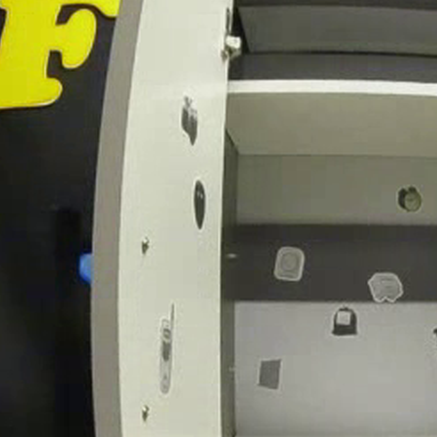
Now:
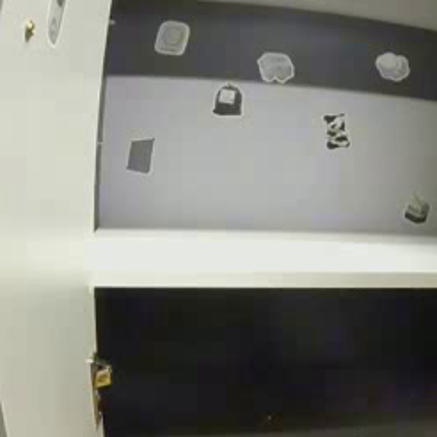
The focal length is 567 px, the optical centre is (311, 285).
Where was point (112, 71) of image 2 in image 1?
[236, 298]
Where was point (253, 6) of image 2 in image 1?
[359, 225]
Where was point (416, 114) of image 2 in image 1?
out of view
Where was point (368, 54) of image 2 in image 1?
out of view
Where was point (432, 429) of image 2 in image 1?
out of view
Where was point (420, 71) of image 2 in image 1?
out of view
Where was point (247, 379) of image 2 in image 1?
out of view
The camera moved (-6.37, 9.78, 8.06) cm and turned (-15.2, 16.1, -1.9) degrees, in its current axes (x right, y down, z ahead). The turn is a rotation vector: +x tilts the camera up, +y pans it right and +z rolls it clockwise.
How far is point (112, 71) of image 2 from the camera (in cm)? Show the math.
Match in image 1: (236, 298)
Lens distortion: too large to triangulate
Depth ≈ 59.7 cm
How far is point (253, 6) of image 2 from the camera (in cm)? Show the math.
Match in image 1: (359, 225)
Lens distortion: too large to triangulate
Depth ≈ 62.3 cm
